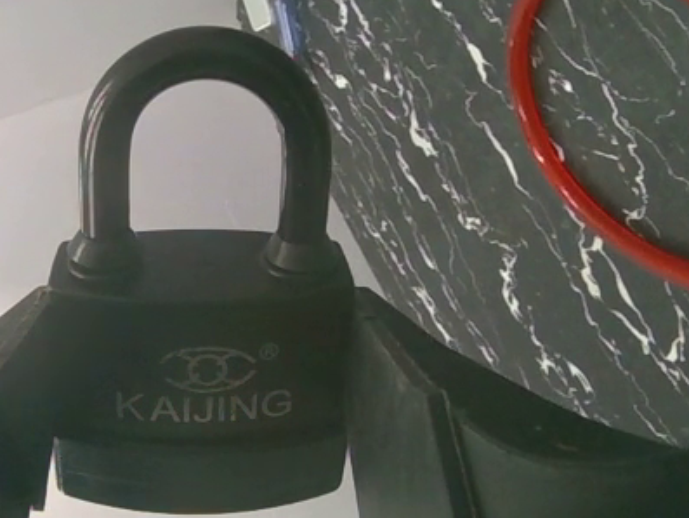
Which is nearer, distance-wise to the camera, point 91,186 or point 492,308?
point 91,186

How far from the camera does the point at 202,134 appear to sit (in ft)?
3.124

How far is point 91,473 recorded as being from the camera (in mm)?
137

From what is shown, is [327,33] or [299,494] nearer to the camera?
[299,494]

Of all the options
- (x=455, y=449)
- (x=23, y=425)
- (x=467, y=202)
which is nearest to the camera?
(x=455, y=449)

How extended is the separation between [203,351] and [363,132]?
2.047 feet

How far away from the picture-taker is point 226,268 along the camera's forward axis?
13.6 cm

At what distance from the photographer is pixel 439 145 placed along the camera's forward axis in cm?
61.1

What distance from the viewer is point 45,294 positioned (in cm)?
13.0

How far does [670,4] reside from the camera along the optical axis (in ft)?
1.201

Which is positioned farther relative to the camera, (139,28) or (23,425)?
(139,28)

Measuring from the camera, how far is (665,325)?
46.4 cm

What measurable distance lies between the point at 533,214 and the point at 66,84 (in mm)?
639

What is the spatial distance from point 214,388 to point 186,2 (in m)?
0.845

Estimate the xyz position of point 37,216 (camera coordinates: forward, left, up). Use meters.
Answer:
(0.875, 0.376, 0.051)

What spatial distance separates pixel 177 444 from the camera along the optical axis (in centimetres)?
13.5

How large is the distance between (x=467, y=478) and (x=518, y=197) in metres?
0.482

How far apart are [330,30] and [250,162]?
279 mm

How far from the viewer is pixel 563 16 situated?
16.92 inches

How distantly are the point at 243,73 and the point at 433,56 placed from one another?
0.468 meters

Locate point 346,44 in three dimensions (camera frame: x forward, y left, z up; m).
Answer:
(0.693, 0.000, 0.198)

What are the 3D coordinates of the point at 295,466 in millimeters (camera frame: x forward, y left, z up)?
(144, 10, -39)

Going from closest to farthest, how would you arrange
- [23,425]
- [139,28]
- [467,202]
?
[23,425] < [467,202] < [139,28]
